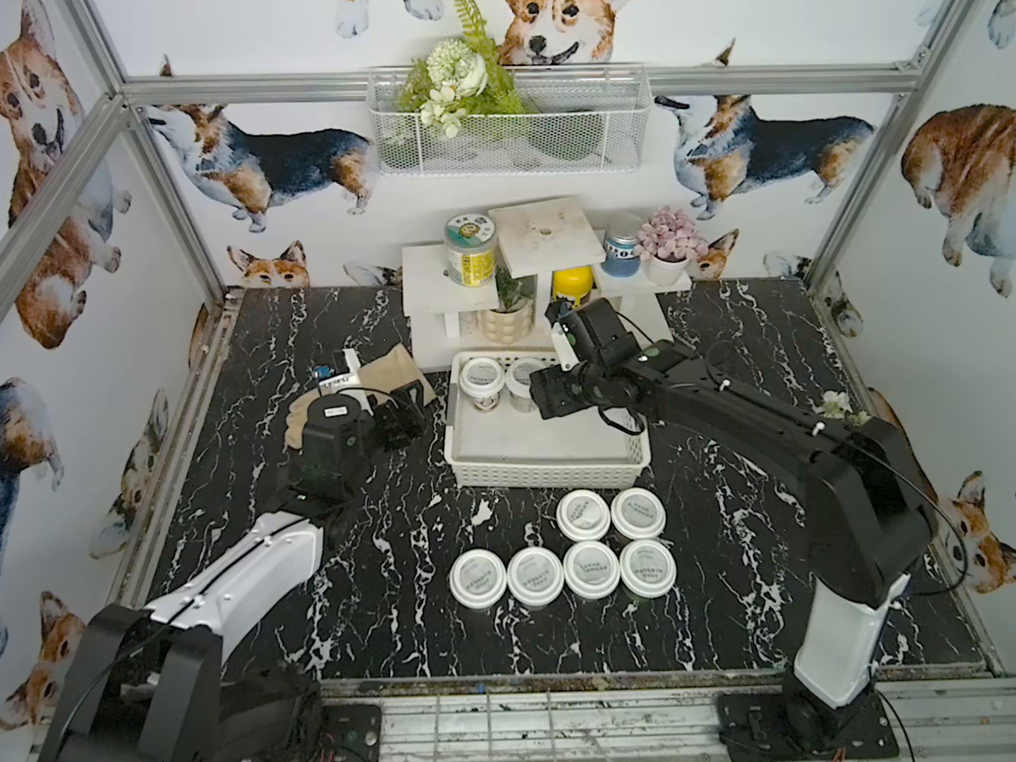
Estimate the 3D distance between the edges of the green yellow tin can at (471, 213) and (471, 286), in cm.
11.4
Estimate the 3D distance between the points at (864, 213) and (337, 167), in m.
0.93
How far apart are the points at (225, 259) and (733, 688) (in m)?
1.09
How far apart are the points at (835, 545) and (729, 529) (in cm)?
44.5
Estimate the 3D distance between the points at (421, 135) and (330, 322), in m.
0.46
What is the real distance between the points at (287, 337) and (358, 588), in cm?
49.7
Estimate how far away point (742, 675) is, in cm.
81.9
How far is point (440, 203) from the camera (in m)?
1.12
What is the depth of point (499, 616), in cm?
84.7
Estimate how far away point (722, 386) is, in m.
0.60
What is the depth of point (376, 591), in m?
0.87
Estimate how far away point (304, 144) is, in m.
1.03
